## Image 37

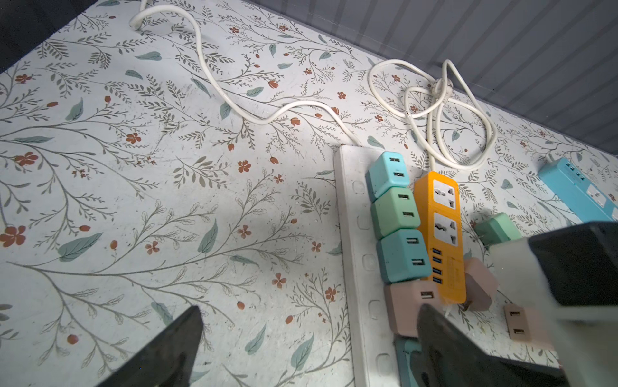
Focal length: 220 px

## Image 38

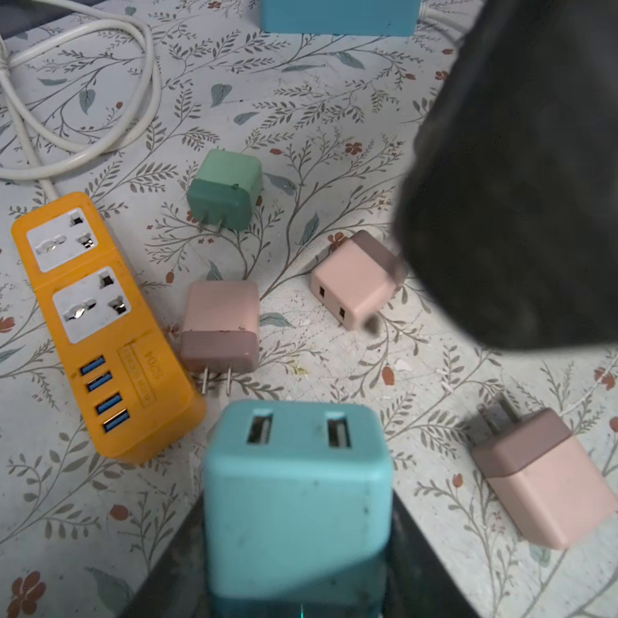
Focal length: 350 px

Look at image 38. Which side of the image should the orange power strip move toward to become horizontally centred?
right

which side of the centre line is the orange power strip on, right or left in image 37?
right

